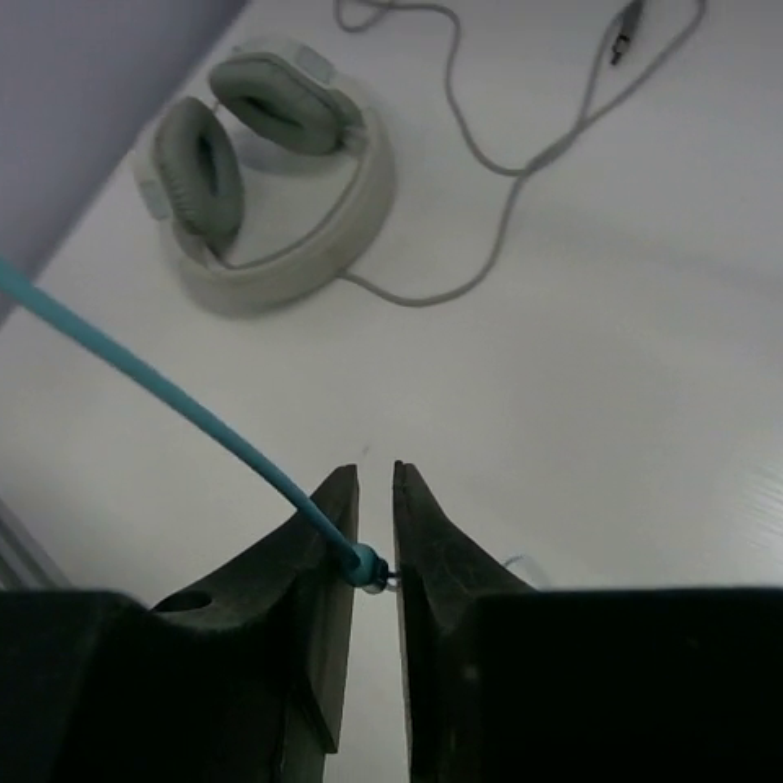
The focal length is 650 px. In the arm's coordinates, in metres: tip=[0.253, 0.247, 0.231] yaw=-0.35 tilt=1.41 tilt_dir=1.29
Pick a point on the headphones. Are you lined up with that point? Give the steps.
Headphones: at (284, 90)
Where the gripper would land if it went straight down: (554, 626)
Gap right in the picture: about -0.122 m
Gap up in the picture: about 0.354 m
Picture right, in the arm's axes = (cos(yaw), sin(yaw)) = (cos(-0.35), sin(-0.35)) = (0.939, -0.343)
Picture up, in the arm's axes = (-sin(yaw), cos(yaw)) = (0.343, 0.939)
Move = gap right * picture right + gap up * picture up = -0.122 * (0.939, -0.343) + 0.354 * (0.343, 0.939) = (0.007, 0.374) m
Goal = tip + move = (0.253, 0.247) + (0.007, 0.374) = (0.260, 0.621) m
Length of the move = sqrt(0.007^2 + 0.374^2) = 0.374 m
Lined up (within 0.02 m)? 0.374 >= 0.02, so no
